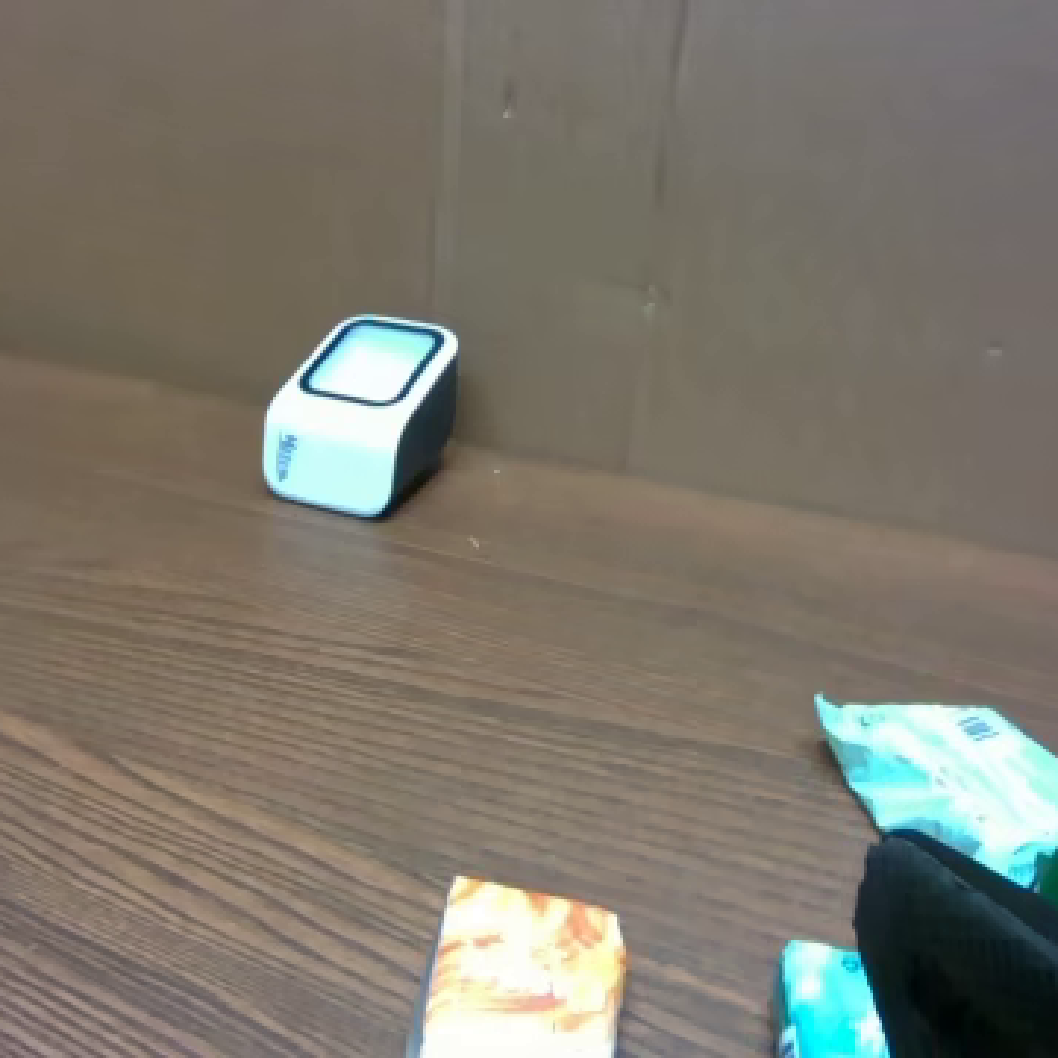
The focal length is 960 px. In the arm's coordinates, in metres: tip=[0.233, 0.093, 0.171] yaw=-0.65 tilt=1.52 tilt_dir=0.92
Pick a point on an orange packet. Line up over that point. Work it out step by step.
Orange packet: pixel (527, 953)
Where the gripper would land: below the image
Gap right in the image ≈ 0.038 m
Gap up in the image ≈ 0.114 m
Image right, in the arm's axes = (cos(yaw), sin(yaw)) = (cos(-0.65), sin(-0.65)) = (0.796, -0.605)
Image up, in the arm's axes = (-sin(yaw), cos(yaw)) = (0.605, 0.796)
Move = gap right × image right + gap up × image up = 0.038 × (0.796, -0.605) + 0.114 × (0.605, 0.796) = (0.099, 0.068) m
Goal = tip + move = (0.233, 0.093) + (0.099, 0.068) = (0.332, 0.161) m
Length of the move = √(0.099² + 0.068²) = 0.120 m
Lined up already (within 0.02 m)? 0.120 ≥ 0.02, so no
